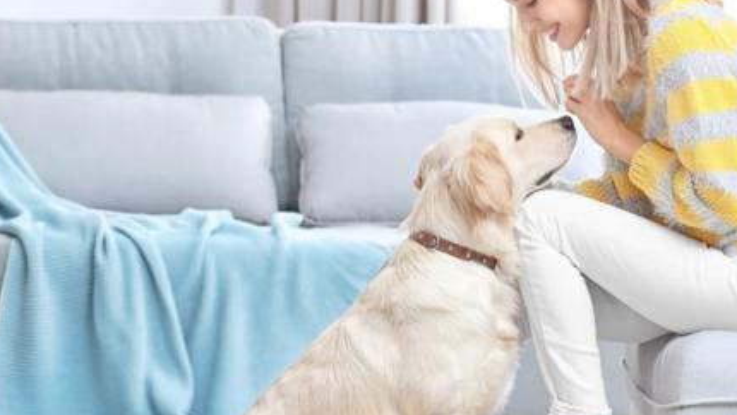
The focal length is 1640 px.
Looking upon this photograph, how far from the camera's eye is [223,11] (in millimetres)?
5376

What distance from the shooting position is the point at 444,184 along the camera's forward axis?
237 centimetres

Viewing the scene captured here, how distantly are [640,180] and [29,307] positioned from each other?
160 centimetres

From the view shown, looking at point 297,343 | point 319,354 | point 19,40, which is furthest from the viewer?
point 19,40

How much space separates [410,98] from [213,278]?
1085 mm

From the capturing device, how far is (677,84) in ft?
7.76

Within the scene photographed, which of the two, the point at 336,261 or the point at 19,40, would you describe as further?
the point at 19,40

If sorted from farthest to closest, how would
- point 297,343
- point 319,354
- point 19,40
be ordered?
1. point 19,40
2. point 297,343
3. point 319,354

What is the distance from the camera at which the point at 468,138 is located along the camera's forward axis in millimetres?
2374

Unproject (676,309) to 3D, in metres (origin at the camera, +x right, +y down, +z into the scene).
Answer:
(0.45, 0.15, 2.41)

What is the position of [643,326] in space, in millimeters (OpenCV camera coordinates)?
(419, 181, 2515)

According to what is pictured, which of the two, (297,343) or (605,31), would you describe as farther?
(297,343)

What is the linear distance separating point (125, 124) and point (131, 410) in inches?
37.1

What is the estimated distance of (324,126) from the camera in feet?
14.1

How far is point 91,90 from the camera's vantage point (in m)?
4.43

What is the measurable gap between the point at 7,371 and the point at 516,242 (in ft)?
5.08

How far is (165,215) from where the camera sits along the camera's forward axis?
413 cm

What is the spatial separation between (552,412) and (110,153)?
2.07 metres

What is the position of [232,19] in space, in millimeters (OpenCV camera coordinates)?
(-379, -522, 4563)

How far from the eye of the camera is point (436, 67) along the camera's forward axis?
4.50 meters

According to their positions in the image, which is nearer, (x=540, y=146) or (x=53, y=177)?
(x=540, y=146)

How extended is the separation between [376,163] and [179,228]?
66 cm

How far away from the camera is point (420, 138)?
4.21m
